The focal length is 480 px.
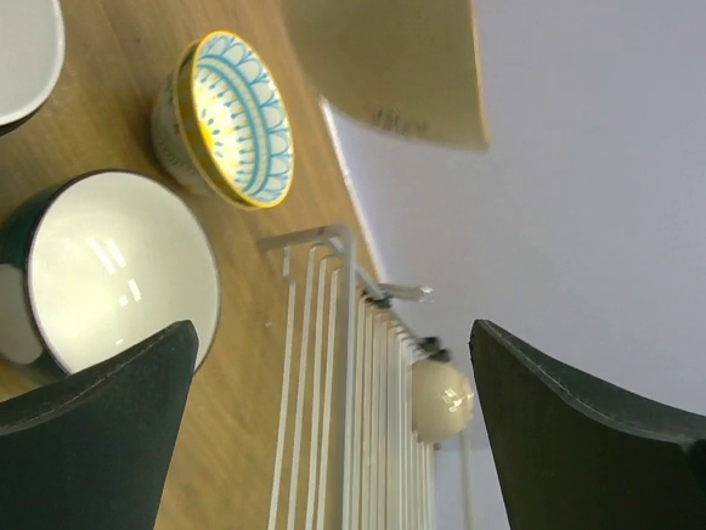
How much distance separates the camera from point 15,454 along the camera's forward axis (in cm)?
7.1

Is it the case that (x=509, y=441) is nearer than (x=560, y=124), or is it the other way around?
(x=509, y=441)

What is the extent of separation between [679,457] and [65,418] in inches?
3.63

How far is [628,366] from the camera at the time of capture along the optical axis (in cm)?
72.2

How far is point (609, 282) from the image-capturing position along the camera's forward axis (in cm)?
66.9

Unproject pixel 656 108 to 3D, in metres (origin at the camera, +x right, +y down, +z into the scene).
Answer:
(0.355, -0.183, 0.555)

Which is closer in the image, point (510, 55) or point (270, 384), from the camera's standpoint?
point (270, 384)

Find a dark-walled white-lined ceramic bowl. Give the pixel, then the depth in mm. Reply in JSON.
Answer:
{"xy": [111, 272], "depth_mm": 257}

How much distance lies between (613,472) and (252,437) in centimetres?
35.9

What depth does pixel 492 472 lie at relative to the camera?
83.5 cm

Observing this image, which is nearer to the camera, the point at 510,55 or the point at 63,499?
the point at 63,499

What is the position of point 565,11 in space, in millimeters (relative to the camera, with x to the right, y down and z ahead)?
(240, -286, 535)

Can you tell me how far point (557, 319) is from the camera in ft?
2.355

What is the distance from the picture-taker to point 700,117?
1.791 ft

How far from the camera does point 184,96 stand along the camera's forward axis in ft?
0.915

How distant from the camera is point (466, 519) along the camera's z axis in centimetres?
66.0

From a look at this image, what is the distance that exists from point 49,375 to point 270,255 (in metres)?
0.277

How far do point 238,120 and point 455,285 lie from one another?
0.459 meters
